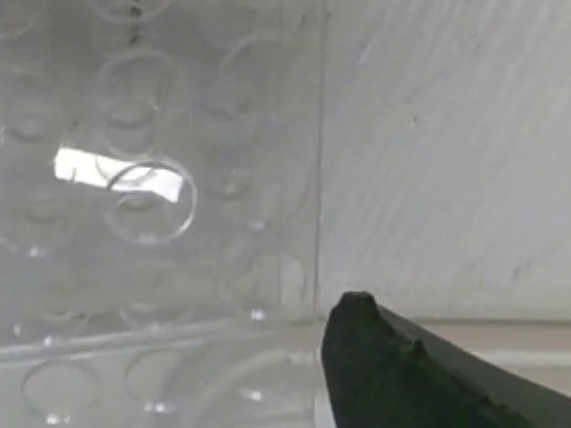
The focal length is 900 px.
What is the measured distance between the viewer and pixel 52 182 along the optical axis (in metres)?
0.174

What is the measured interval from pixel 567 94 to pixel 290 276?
0.214 ft

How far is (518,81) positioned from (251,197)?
0.056 meters

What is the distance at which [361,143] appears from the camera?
0.186 m

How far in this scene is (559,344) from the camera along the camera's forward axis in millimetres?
223

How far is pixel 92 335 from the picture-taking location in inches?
7.72

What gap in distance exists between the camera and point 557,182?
203mm

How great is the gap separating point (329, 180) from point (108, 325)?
0.057m

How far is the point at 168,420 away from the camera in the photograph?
0.213 metres

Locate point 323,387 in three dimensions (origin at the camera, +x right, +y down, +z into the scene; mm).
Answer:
(8, 39, 210)

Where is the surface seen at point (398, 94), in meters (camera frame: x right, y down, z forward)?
(0.021, -0.023, 0.182)

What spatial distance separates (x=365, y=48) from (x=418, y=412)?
0.081m

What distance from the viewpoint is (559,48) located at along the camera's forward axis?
0.186 meters

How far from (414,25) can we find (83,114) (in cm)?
6.4

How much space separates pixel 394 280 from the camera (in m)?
0.207

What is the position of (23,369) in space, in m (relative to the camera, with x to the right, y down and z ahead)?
(-0.059, 0.035, 0.196)

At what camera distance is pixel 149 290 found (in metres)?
0.193

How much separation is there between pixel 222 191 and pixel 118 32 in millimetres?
41
